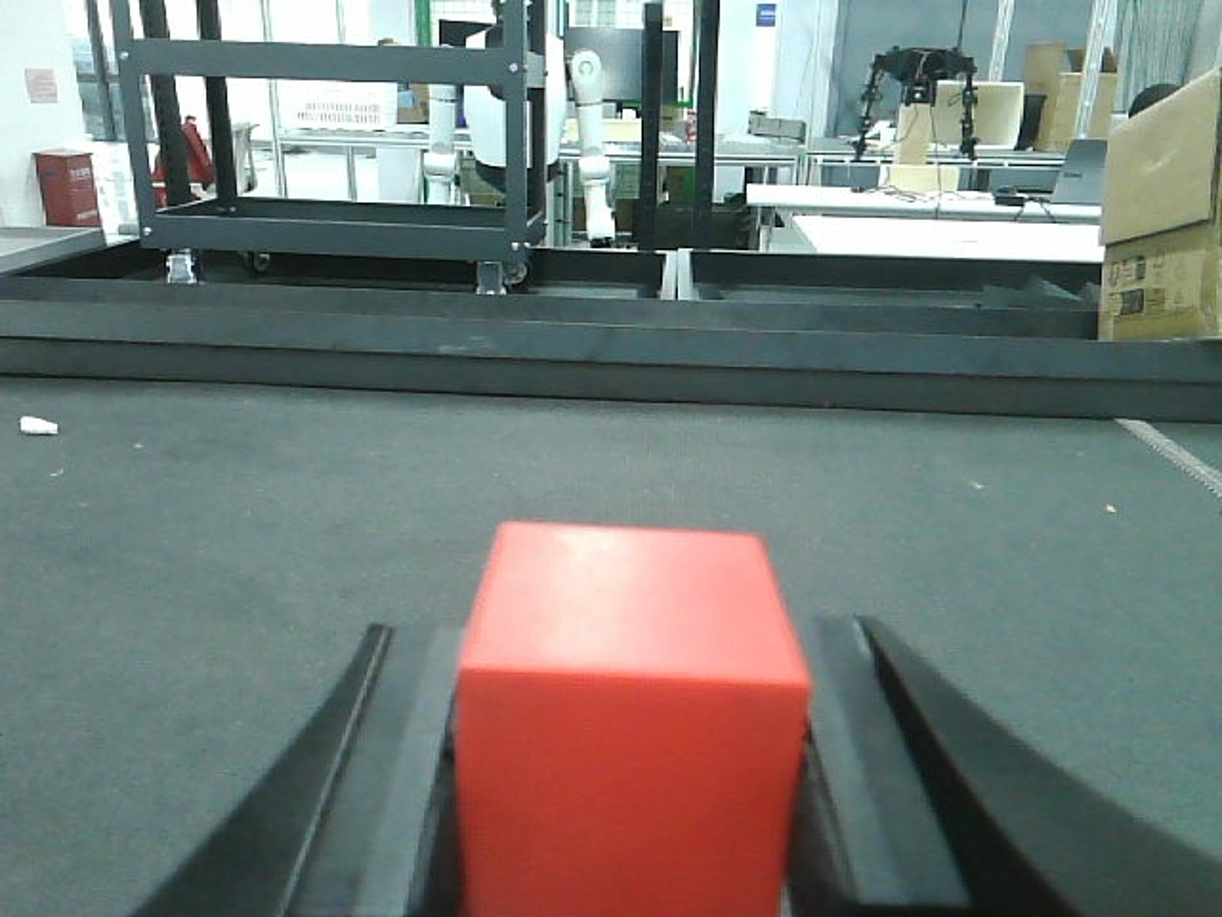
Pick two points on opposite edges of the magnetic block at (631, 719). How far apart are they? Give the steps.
Physical size ≈ 3.4 cm
Endpoints: (455, 719), (806, 719)
Size in pixels = 806 - 455 = 351 px
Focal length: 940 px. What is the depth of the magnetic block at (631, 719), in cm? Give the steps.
Depth = focal length * physical size / size in pixels = 940 * 3.4 / 351 = 9.1 cm
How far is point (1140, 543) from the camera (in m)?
0.673
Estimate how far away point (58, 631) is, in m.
0.552
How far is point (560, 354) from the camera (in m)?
0.934
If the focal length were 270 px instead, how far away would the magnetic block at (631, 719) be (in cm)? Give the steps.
Depth = focal length * physical size / size in pixels = 270 * 3.4 / 351 = 2.6 cm
